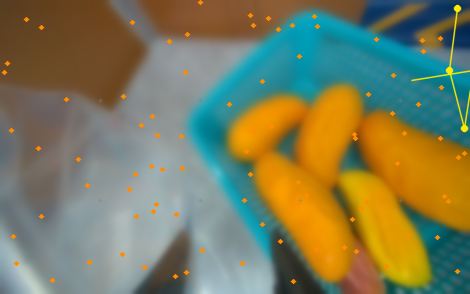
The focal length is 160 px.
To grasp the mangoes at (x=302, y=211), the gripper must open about 6.2 centimetres.
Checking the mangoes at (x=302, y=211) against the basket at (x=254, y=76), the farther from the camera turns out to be the basket.
